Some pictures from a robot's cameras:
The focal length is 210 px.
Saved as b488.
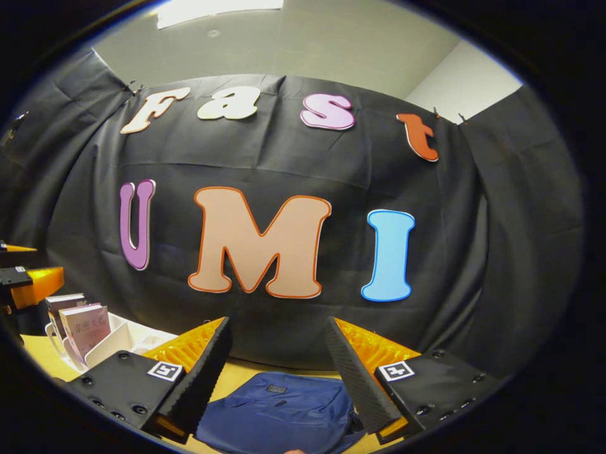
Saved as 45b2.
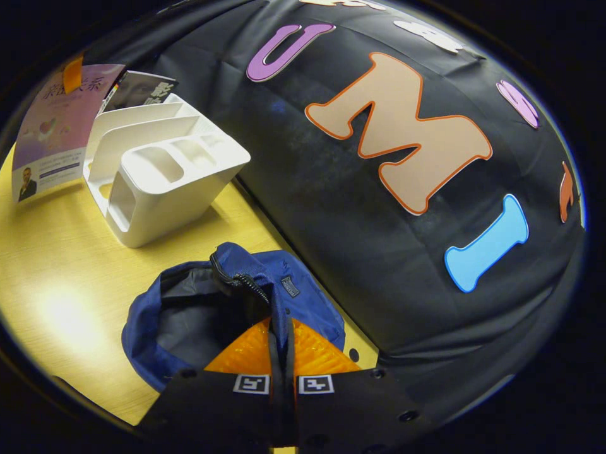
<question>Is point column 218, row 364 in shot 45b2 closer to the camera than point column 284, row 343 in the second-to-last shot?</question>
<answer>yep</answer>
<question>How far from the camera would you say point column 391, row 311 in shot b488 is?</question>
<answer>48.0 cm</answer>
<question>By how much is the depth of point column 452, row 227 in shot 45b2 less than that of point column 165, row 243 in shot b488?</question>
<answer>11.5 cm</answer>
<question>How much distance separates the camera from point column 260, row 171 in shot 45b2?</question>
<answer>50.4 cm</answer>
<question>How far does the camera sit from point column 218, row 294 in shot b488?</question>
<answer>45.5 cm</answer>
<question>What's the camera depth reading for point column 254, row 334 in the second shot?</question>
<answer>10.3 cm</answer>
